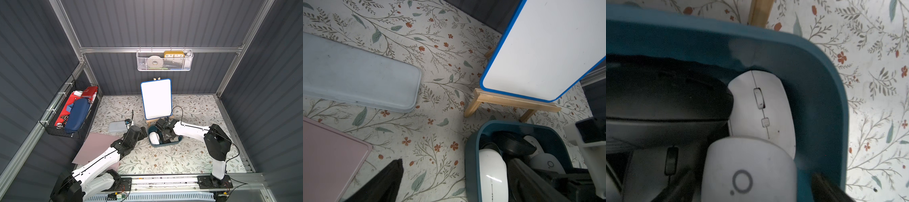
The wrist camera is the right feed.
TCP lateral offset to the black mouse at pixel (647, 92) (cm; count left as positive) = 5.5
